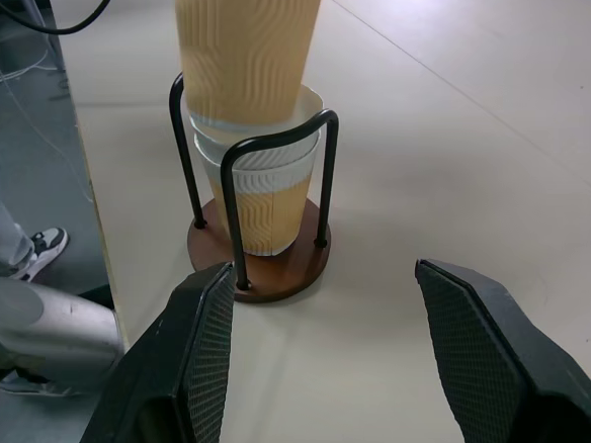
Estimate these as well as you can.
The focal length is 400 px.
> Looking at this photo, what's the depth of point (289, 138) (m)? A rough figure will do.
0.19 metres.
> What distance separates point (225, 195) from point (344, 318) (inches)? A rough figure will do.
5 inches.
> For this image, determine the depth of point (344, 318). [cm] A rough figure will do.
26 centimetres.
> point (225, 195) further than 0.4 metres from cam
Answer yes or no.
No.
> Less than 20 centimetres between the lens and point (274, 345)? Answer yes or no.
No.
